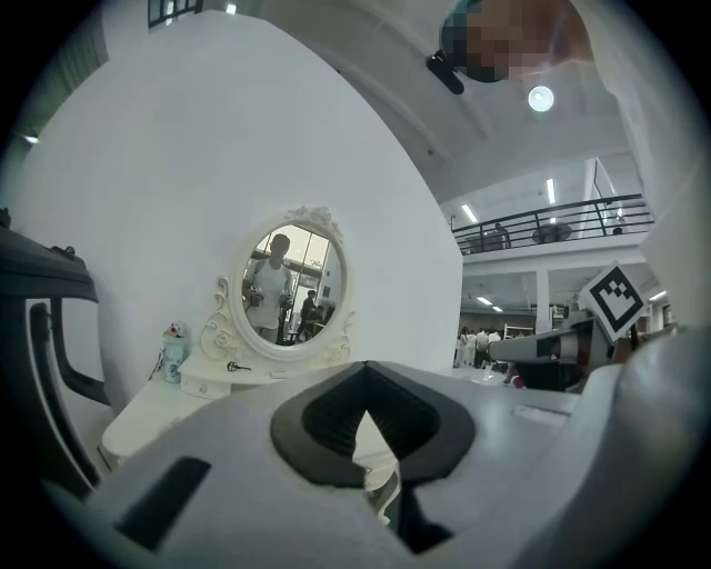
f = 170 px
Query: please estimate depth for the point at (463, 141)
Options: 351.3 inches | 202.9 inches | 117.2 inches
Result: 117.2 inches
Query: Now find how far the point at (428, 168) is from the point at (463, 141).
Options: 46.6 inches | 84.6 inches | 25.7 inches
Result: 46.6 inches
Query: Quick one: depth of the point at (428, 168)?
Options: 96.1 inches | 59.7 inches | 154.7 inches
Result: 154.7 inches
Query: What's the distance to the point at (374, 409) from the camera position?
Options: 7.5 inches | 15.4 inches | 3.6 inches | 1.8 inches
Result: 3.6 inches
